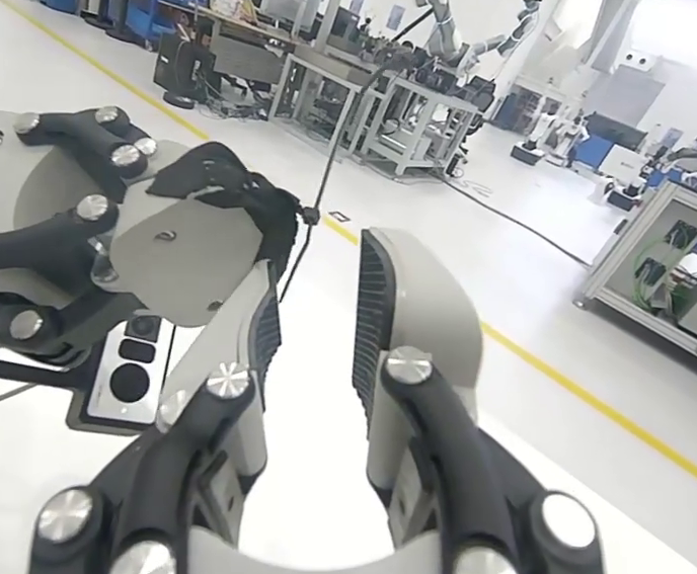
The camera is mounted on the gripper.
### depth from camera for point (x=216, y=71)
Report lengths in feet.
About 12.0 ft.

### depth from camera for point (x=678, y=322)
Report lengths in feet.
About 9.5 ft.

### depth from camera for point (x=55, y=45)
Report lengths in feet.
About 11.1 ft.

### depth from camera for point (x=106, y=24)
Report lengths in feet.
About 13.8 ft.

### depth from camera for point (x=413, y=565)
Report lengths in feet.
About 0.2 ft.

